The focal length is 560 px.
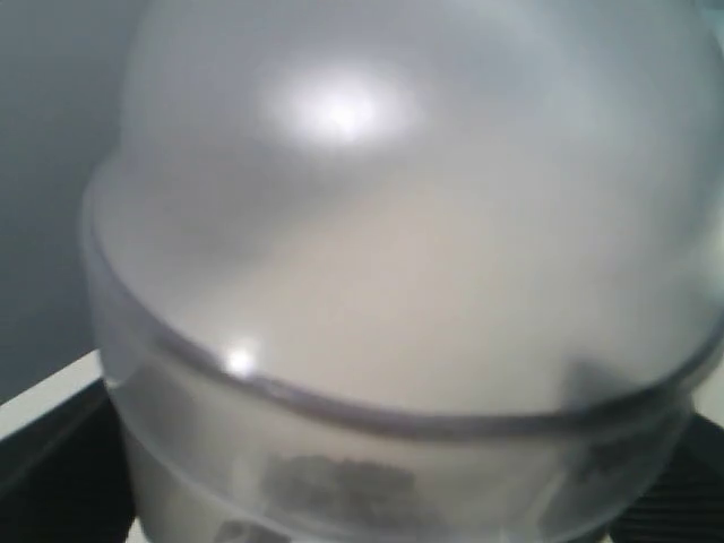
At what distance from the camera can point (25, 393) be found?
398 mm

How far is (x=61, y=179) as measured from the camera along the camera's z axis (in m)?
0.64

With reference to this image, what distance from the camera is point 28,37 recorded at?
22.60 inches

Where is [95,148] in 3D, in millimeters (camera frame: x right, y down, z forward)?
(-312, -115, 662)

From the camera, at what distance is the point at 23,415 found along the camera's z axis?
1.245 feet

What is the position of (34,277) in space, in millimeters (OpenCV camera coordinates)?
(-376, 36, 650)

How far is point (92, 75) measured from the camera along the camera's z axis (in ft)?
2.08

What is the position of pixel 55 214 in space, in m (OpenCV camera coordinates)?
(-0.351, -0.037, 0.648)

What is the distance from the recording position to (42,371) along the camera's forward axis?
2.267 ft

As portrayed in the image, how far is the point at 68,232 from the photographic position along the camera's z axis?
0.67 meters

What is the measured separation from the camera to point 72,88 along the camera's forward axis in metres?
0.62

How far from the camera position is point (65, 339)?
2.302ft

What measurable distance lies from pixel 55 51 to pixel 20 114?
0.252 ft
